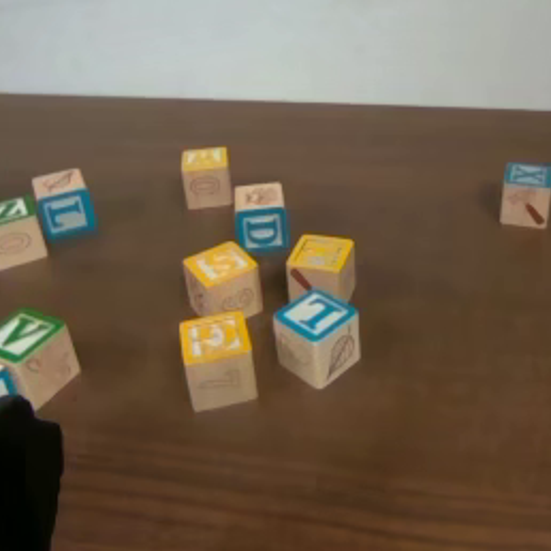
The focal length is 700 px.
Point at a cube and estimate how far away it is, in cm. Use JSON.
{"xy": [216, 340], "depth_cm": 31.7}
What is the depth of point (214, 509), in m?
0.276
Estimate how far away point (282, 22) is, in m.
0.604
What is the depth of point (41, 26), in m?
0.629
